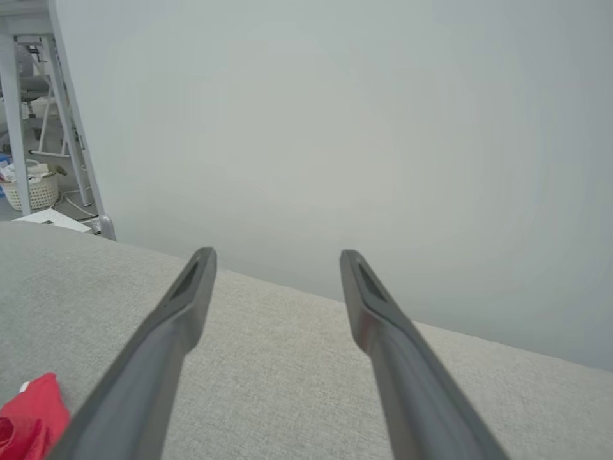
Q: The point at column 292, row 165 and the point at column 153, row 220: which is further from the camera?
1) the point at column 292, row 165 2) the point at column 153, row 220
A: 2
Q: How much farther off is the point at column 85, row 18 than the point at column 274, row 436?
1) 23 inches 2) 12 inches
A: 2
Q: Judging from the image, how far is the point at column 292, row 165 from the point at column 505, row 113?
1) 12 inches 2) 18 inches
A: 1
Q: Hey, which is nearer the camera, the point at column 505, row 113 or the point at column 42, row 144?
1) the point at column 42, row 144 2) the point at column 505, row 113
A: 2
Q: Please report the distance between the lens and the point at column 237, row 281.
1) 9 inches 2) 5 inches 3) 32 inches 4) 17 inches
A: 4
